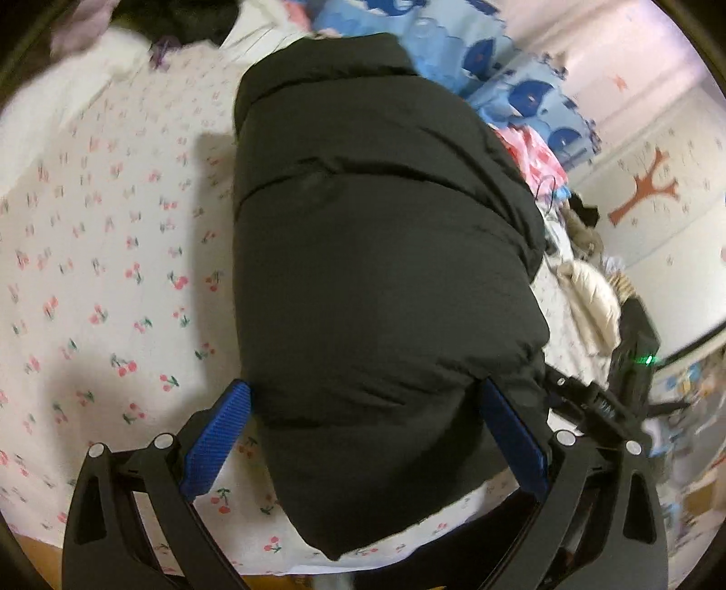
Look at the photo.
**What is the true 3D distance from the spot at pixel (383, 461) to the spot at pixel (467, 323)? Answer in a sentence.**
The vector from the spot at pixel (383, 461) to the spot at pixel (467, 323) has a length of 67 mm.

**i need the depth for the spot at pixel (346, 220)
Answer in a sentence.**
The spot at pixel (346, 220) is at a depth of 121 mm.

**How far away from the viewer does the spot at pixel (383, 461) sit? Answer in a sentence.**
The spot at pixel (383, 461) lies at roughly 94 mm from the camera.

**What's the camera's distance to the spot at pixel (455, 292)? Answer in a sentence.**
From the viewpoint of this photo, the spot at pixel (455, 292) is 120 mm away.

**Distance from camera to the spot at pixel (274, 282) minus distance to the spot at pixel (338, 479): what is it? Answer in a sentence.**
Relative to the spot at pixel (338, 479), the spot at pixel (274, 282) is further back by 24 mm.

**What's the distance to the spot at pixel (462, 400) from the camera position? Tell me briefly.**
The spot at pixel (462, 400) sits 107 mm from the camera.

